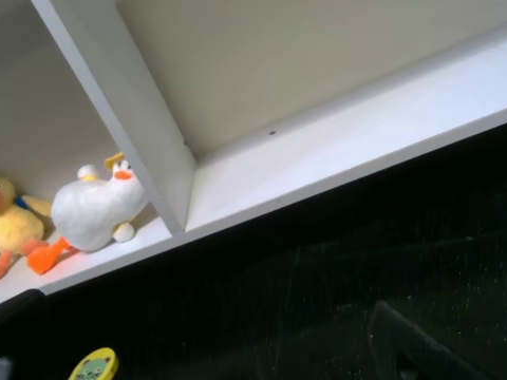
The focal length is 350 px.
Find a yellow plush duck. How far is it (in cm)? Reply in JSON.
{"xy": [12, 226], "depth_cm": 44.3}
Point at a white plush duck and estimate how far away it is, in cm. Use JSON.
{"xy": [96, 206], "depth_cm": 34.6}
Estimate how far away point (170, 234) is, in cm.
32.9
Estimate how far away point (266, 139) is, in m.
0.44
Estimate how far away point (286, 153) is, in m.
0.38
